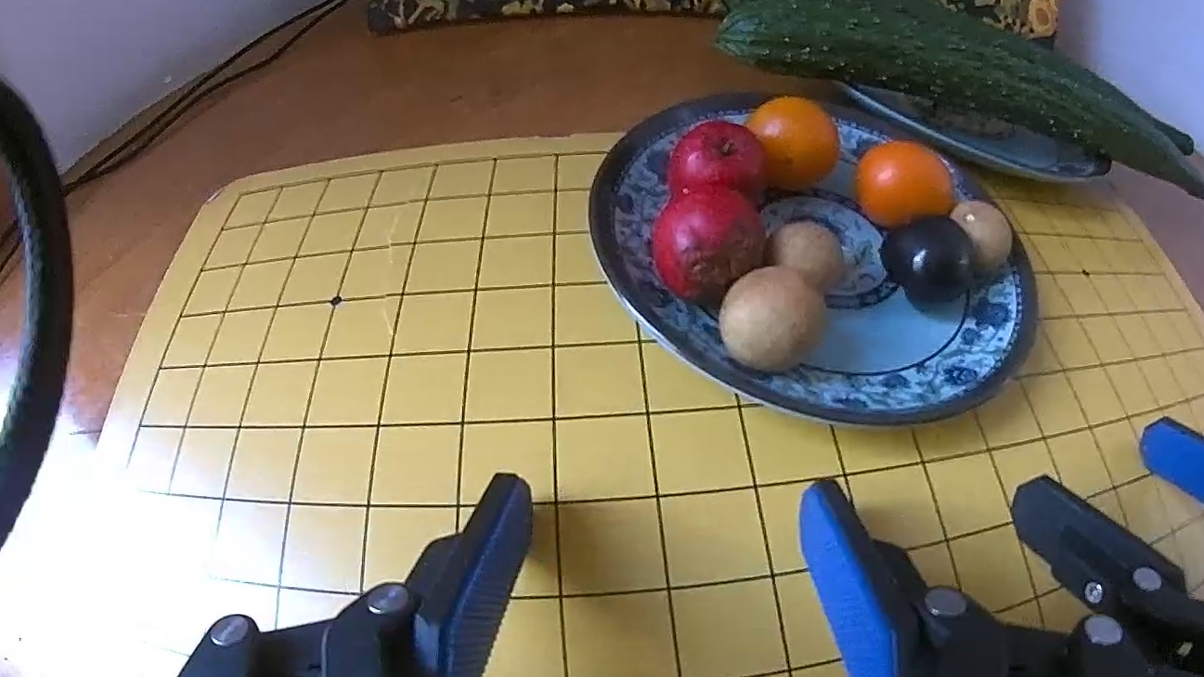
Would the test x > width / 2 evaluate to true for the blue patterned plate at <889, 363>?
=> yes
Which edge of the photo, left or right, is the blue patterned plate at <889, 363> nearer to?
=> right
